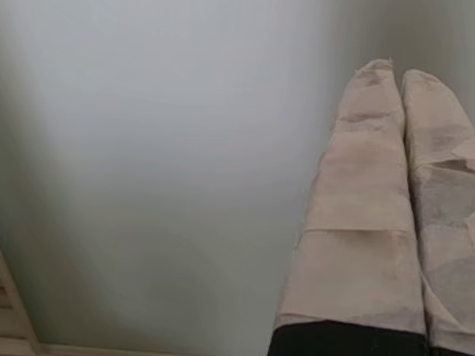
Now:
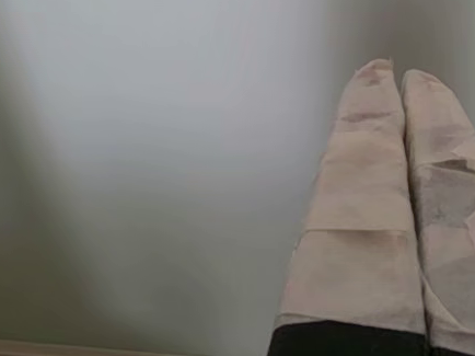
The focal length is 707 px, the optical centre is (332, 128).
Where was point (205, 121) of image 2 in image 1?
[206, 120]
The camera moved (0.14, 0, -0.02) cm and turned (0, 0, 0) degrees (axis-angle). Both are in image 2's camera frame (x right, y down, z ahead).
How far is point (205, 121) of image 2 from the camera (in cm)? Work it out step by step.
Same point in image 1: (206, 120)
Lens distortion: small
Without the rotation = (206, 120) rotated by (0, 0, 0) degrees = (206, 120)
Parallax in x = 206 - 205 = 1 px, too small to triangulate
Depth ≈ 57.7 cm
